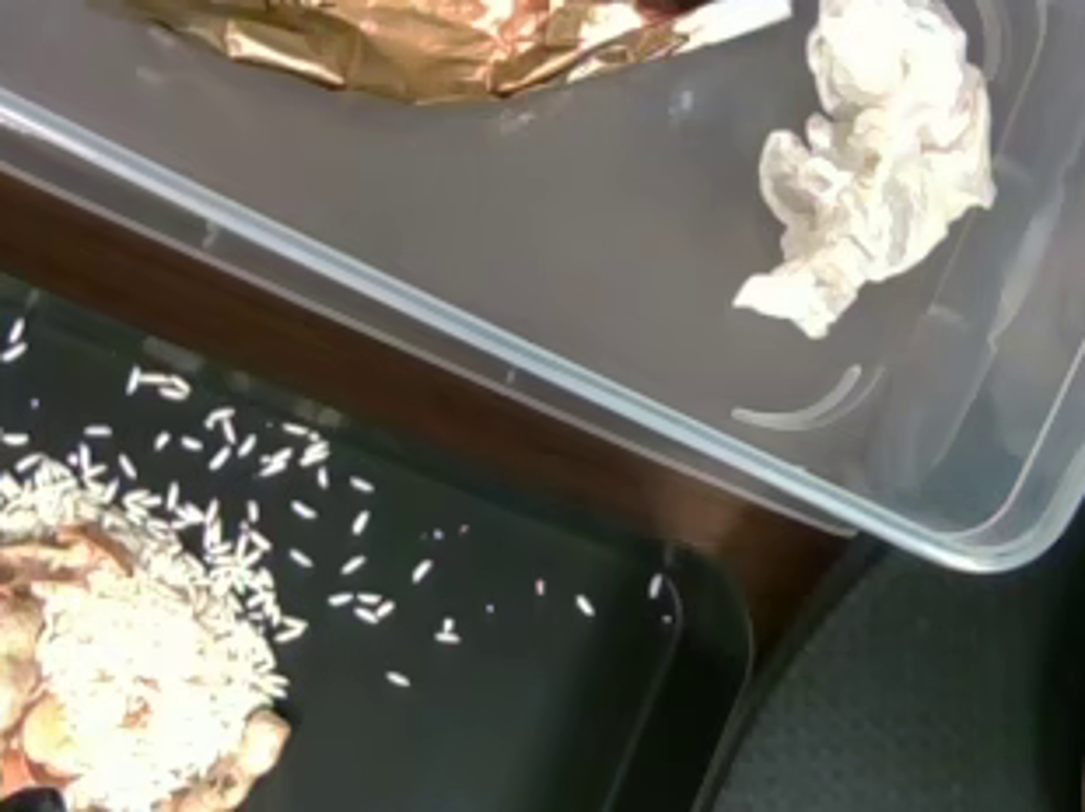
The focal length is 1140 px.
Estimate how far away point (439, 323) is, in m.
0.292
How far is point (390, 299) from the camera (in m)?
0.287
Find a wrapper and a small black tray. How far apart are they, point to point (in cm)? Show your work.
Wrapper: pixel (425, 22), depth ≈ 27.8 cm
Small black tray: pixel (526, 757), depth ≈ 31.1 cm
Gap across the image ≈ 19.0 cm
Depth gap = 31.1 - 27.8 = 3.3 cm
Total distance = √(gap across the image² + depth gap²) = √(19.0² + 3.3²) = 19.3 cm
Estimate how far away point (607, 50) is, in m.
0.284
